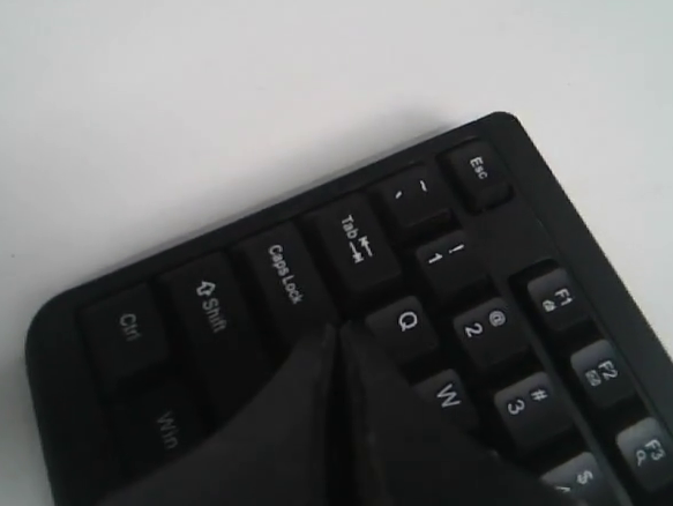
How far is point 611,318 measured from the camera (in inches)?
5.51

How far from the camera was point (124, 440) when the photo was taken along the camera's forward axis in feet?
0.414

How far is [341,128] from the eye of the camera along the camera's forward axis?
0.172m

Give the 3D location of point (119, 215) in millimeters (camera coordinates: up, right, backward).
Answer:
(11, -61, -158)

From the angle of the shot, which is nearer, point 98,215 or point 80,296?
point 80,296

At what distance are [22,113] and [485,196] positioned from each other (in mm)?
134

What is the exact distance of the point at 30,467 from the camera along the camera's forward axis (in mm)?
138

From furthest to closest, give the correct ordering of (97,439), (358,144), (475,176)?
(358,144) > (475,176) > (97,439)

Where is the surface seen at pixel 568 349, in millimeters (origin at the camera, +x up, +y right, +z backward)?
(-22, 54, -135)

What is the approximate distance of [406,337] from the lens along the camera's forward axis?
134 mm

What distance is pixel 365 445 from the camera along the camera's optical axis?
2.79 inches

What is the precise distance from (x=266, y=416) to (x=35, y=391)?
8.1 centimetres

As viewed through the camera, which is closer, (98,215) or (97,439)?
(97,439)

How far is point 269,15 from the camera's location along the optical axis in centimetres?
18.3

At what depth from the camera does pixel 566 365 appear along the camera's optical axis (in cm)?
13.4

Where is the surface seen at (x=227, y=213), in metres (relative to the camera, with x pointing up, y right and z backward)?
(0.011, -0.031, -0.161)

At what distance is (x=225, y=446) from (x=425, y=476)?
0.082 feet

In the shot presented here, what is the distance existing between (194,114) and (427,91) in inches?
2.85

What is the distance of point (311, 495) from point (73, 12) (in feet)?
0.577

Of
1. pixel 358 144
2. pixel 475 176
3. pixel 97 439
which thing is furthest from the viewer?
pixel 358 144

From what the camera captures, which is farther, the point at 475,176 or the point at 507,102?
the point at 507,102

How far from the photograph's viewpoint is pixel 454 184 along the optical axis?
148mm

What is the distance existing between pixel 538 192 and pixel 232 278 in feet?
0.269
